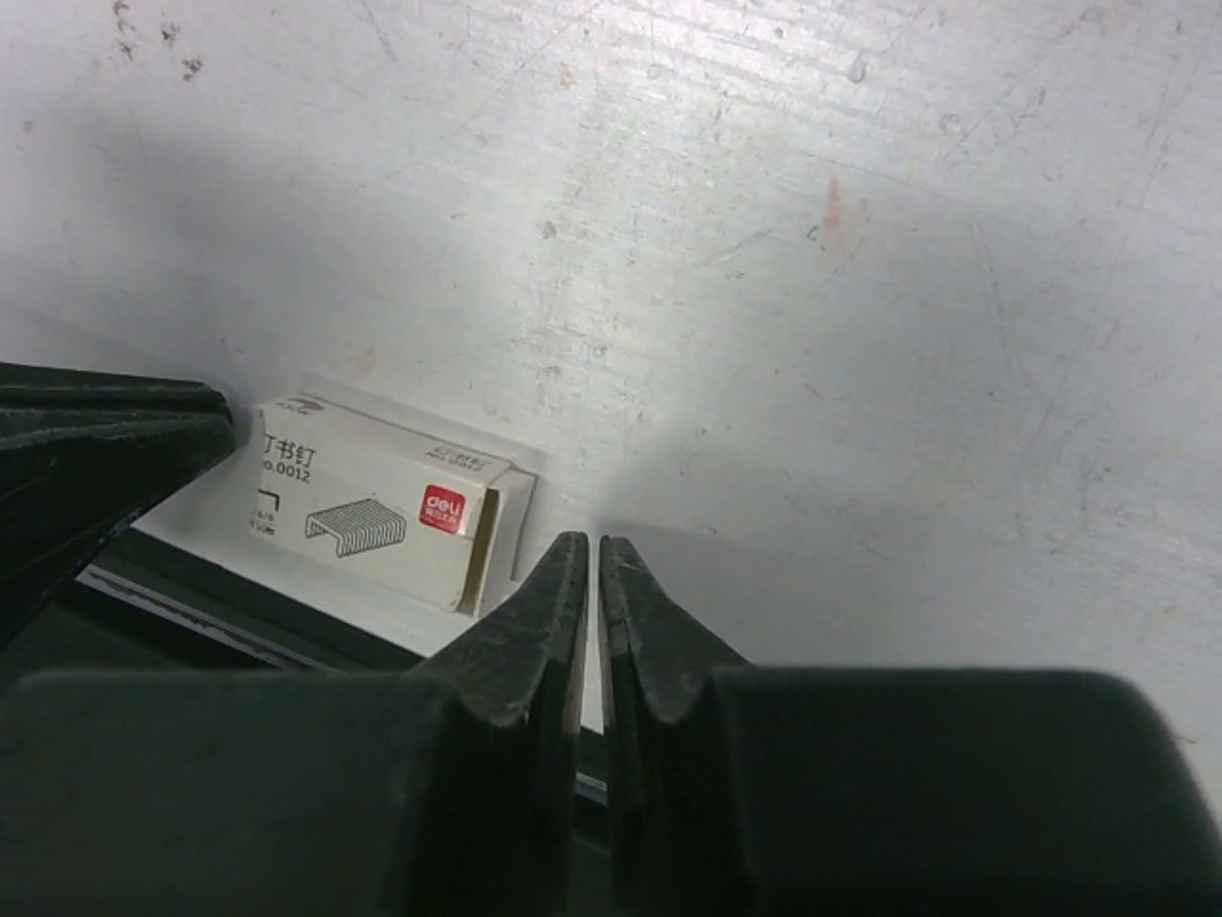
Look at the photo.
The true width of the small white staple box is 3.2 cm.
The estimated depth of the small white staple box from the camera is 15.0 cm.
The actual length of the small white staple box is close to 5.5 cm.
